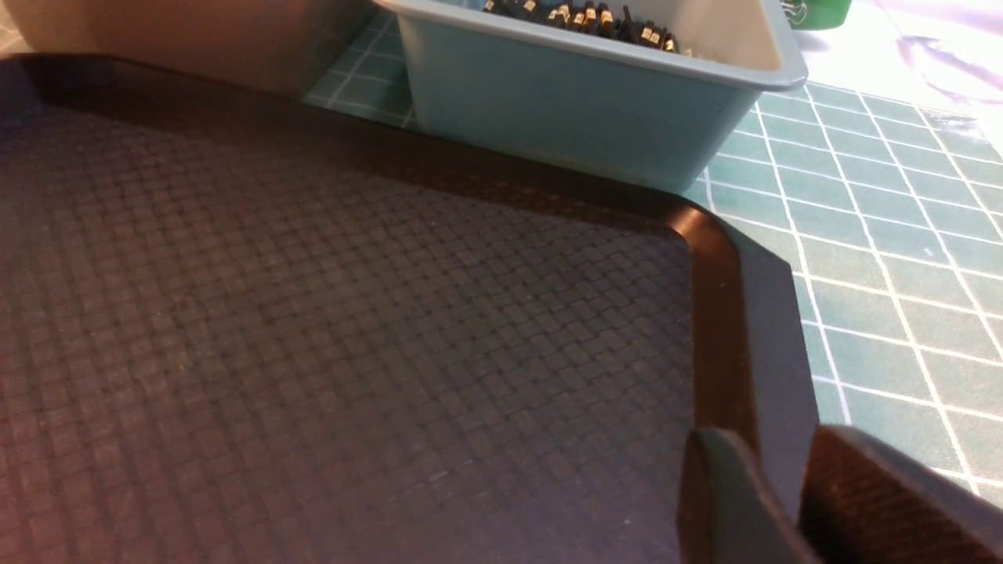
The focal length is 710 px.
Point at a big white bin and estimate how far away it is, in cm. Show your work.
Location: (600, 106)
Edges: (412, 95), (758, 95)
Size in the image = 758 - 412 = 346 px
Actual size ≈ 18.9 cm
Distance from the camera = focal length × actual size / size in the image = 710 × 18.9 / 346 = 38.8 cm
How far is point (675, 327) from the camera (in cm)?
33.9
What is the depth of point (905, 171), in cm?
51.4
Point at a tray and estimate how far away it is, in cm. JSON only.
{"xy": [378, 339], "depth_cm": 30.1}
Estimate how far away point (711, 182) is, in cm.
45.7
